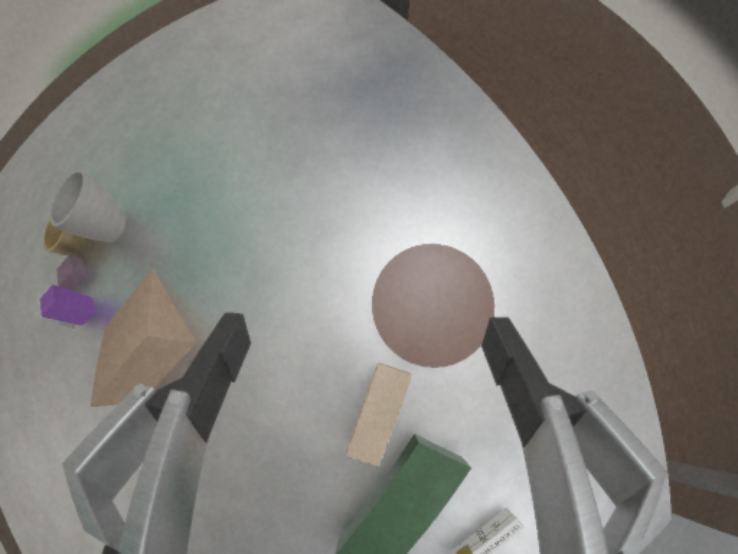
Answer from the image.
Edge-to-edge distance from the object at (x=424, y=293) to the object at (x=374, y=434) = 0.007 meters
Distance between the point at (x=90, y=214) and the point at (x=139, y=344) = 0.165 meters
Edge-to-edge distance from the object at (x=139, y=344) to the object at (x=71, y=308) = 0.025 meters
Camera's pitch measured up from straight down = 15 deg
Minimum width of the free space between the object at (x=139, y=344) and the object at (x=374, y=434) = 0.156 meters
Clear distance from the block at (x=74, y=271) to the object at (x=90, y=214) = 0.043 meters
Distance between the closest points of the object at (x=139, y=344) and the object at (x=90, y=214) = 0.076 meters
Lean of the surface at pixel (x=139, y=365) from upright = 0 deg
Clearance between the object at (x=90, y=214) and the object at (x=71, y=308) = 0.057 meters
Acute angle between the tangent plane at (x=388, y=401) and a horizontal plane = 0 deg
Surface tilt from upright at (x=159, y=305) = 0 deg
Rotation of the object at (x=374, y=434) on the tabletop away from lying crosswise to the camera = 71 deg
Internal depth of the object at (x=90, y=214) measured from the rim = 0.076 meters
